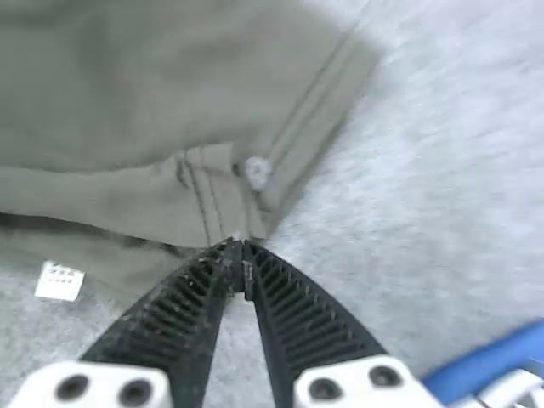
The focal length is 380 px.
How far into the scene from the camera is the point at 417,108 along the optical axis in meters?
0.208

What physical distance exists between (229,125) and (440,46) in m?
0.121

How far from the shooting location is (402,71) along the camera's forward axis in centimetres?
20.3

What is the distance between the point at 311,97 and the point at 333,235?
0.075 meters

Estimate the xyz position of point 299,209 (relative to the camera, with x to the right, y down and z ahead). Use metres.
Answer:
(0.017, 0.006, 0.205)

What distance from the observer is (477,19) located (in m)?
0.206

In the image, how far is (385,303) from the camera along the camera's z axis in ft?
0.733

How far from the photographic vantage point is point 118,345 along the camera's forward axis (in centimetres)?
8.5

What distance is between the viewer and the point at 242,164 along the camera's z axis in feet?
0.593

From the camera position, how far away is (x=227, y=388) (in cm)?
21.4

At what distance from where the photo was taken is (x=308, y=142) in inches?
7.33

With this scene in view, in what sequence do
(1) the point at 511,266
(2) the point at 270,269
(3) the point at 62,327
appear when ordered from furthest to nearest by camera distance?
(1) the point at 511,266
(3) the point at 62,327
(2) the point at 270,269

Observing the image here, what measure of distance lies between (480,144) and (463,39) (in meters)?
0.058

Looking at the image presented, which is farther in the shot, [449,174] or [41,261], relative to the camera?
[449,174]

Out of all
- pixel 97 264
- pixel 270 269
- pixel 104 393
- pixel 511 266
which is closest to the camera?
pixel 104 393

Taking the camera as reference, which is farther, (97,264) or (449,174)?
(449,174)

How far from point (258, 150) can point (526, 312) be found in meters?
0.199

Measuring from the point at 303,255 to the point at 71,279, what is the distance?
11.8 cm

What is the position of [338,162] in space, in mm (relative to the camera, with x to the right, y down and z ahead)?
(38, -19, 205)

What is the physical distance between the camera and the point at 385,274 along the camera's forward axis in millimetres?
220

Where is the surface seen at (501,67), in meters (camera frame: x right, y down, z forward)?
(0.129, -0.072, 0.213)

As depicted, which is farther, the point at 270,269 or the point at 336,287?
the point at 336,287

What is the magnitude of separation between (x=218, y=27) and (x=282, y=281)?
121 mm
